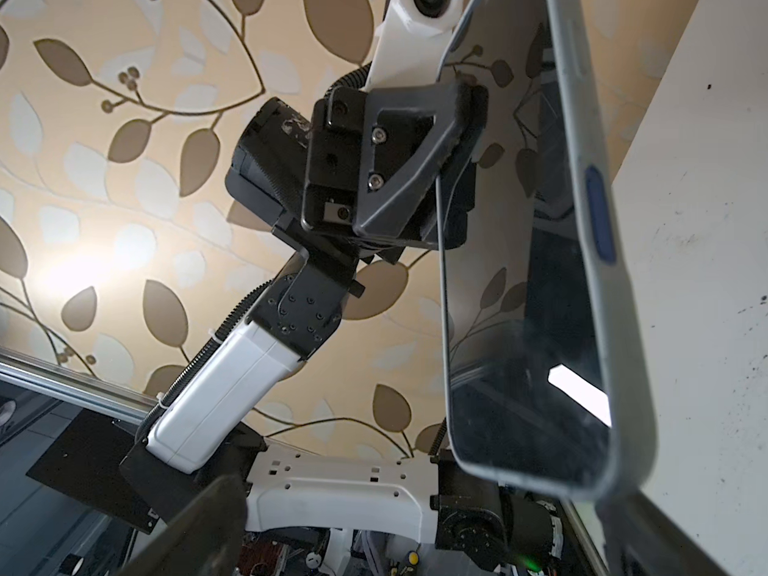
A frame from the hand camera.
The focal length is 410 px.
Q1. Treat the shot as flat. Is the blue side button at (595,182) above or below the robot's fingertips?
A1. above

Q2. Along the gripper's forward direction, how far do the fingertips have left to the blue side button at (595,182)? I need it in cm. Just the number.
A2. 2.7

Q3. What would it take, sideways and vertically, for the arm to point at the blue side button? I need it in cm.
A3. right 3.9 / up 6.3

